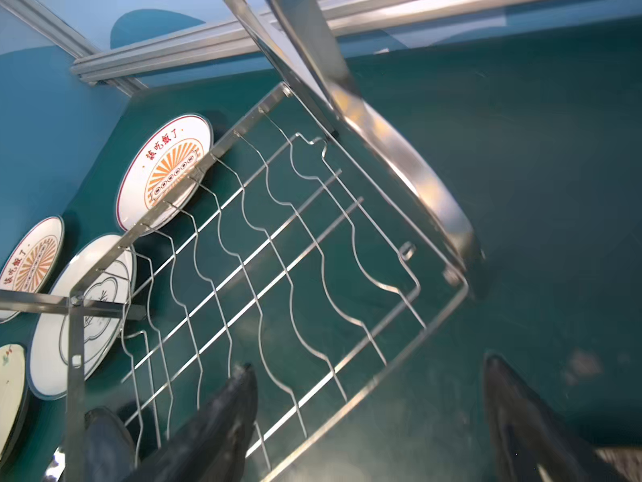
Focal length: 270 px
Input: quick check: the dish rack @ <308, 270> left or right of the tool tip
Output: left
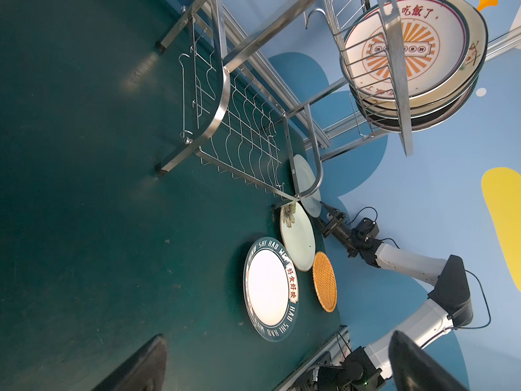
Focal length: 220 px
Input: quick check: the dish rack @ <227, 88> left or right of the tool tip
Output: left
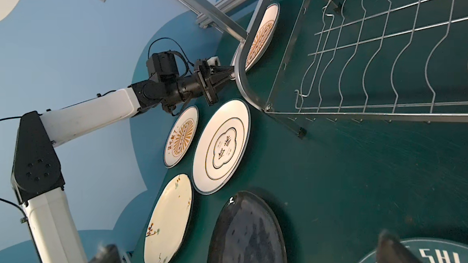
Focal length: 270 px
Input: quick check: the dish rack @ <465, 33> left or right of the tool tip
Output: right
